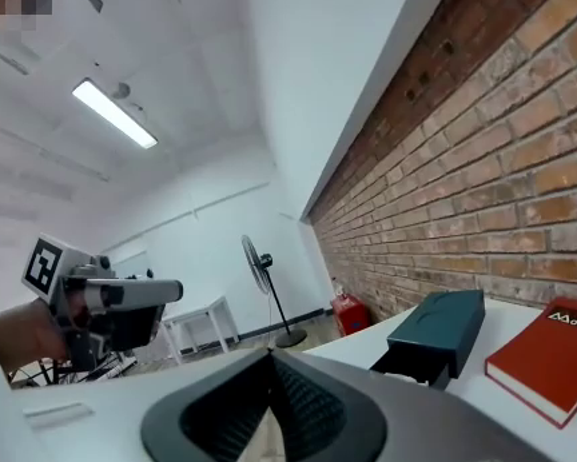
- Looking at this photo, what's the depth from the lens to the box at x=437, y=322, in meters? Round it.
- I'd estimate 0.3 metres.
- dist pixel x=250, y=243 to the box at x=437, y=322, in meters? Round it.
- Roughly 2.0 metres in a straight line.
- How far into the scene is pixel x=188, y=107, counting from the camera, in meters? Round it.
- 2.2 metres, roughly.
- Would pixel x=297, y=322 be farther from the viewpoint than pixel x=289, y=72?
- Yes
